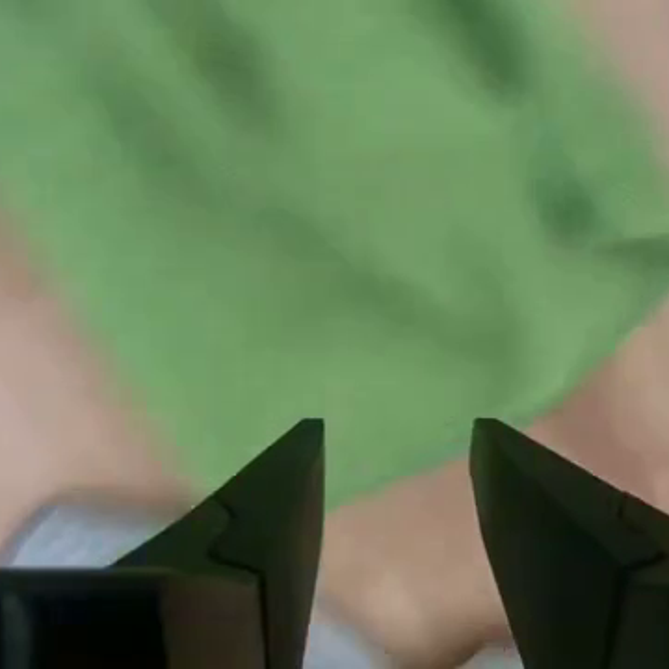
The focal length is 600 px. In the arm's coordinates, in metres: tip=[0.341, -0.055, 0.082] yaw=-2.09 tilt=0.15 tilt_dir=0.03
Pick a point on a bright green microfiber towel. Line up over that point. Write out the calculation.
Bright green microfiber towel: at (348, 210)
Spot straight below the gripper: (402, 329)
Error right in the picture ~ -0.018 m
Error up in the picture ~ 0.038 m
Picture right, in the arm's axes = (cos(yaw), sin(yaw)) = (cos(-2.09), sin(-2.09)) = (-0.496, -0.868)
Picture up, in the arm's axes = (-sin(yaw), cos(yaw)) = (0.868, -0.496)
Move = error right * picture right + error up * picture up = -0.018 * (-0.496, -0.868) + 0.038 * (0.868, -0.496) = (0.042, -0.003) m
Goal = tip + move = (0.341, -0.055) + (0.042, -0.003) = (0.383, -0.058) m
Length of the move = sqrt(0.042**2 + (-0.003)**2) = 0.042 m
Lined up already (within 0.02 m)? 0.042 >= 0.02, so no
